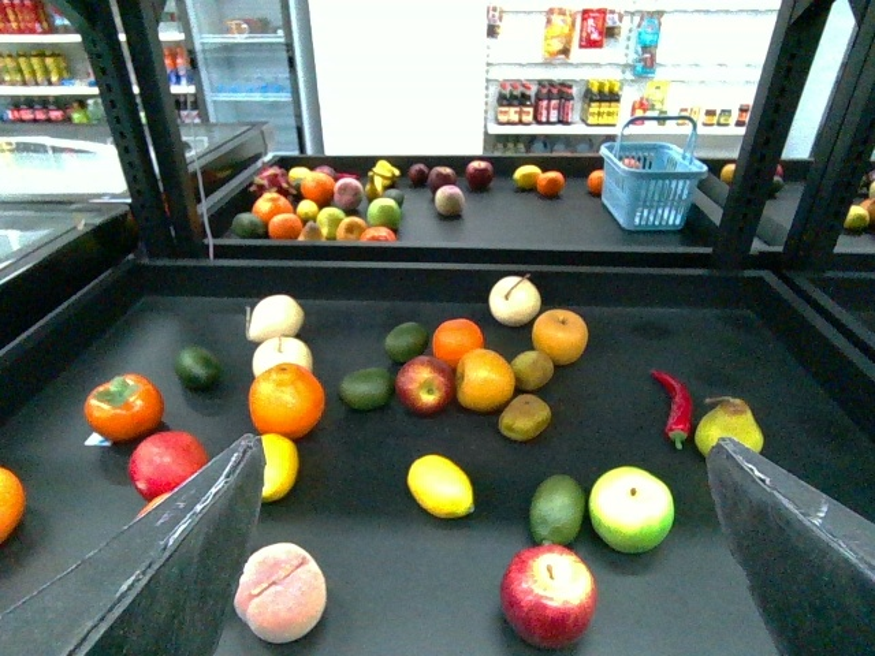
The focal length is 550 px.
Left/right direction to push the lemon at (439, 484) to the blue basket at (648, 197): right.
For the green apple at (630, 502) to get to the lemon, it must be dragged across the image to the left.
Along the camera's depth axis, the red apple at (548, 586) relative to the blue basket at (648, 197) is closer.
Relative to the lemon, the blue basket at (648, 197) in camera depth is farther.
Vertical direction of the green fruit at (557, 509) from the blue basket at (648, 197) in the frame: down
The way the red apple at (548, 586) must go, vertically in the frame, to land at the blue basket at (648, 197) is up.
